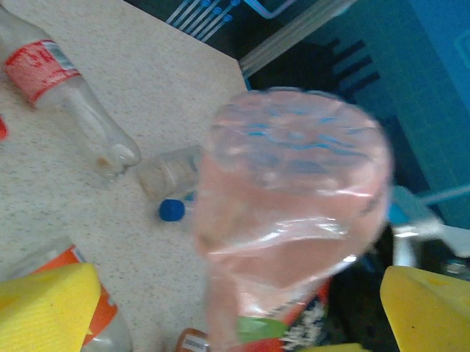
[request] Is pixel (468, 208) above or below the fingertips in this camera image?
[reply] In the camera image, pixel (468, 208) is above the fingertips.
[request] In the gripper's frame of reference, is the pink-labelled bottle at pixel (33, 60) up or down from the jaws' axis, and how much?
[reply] The gripper should go 4.6 cm up.
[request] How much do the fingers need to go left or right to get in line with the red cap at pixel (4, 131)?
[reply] 21.8 cm left, roughly.
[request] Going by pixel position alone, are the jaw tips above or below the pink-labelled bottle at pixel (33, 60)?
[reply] The jaw tips appear below the pink-labelled bottle at pixel (33, 60) in the picture.
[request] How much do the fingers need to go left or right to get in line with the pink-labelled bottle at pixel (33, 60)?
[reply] 21.2 cm left, roughly.
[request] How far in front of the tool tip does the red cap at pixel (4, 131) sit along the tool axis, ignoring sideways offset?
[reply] That'd be 17.9 cm.
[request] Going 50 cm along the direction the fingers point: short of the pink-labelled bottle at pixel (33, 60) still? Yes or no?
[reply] No
